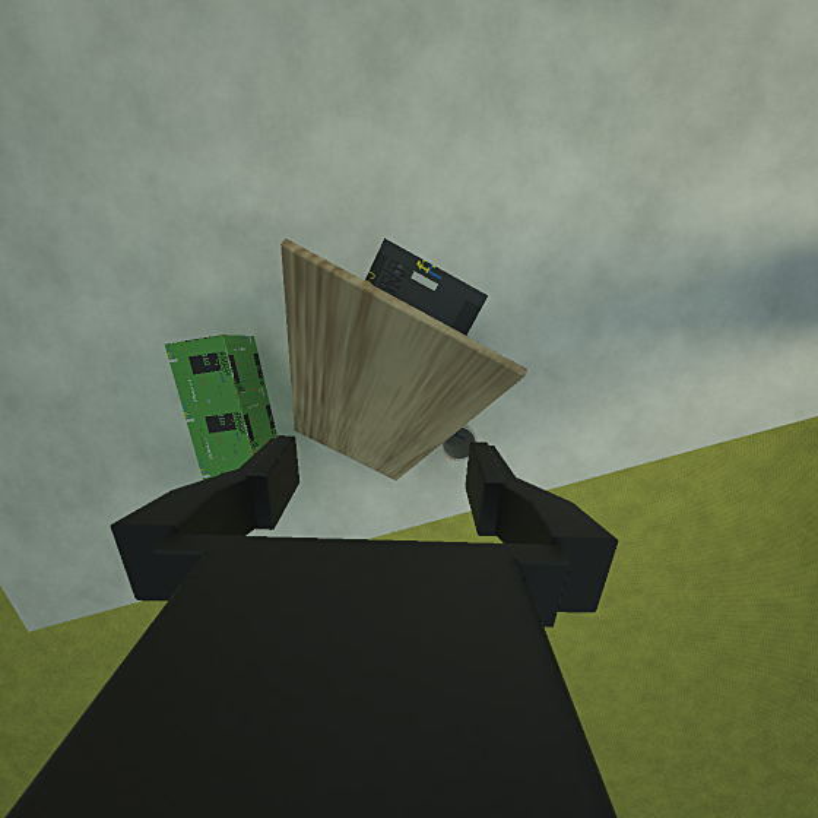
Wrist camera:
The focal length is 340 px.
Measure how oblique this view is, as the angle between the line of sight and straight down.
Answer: 11°
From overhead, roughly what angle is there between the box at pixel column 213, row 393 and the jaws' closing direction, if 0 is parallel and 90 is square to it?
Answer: 79°
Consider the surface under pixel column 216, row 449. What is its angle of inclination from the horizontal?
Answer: 0°
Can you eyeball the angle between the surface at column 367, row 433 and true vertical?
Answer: 38°
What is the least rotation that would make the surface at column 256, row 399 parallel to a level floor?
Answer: 90°
